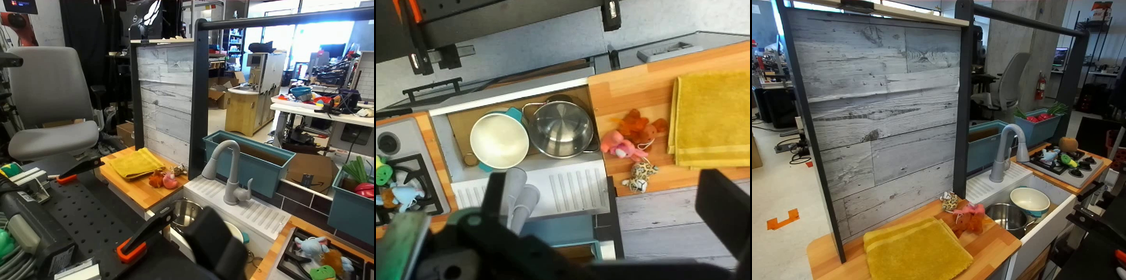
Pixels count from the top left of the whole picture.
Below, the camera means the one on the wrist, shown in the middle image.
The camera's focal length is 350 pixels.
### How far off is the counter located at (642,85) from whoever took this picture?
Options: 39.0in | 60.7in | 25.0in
25.0in

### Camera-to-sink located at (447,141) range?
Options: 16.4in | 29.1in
29.1in

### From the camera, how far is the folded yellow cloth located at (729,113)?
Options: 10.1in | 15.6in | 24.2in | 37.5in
24.2in

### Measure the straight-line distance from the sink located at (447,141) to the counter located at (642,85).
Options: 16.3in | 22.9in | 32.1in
16.3in

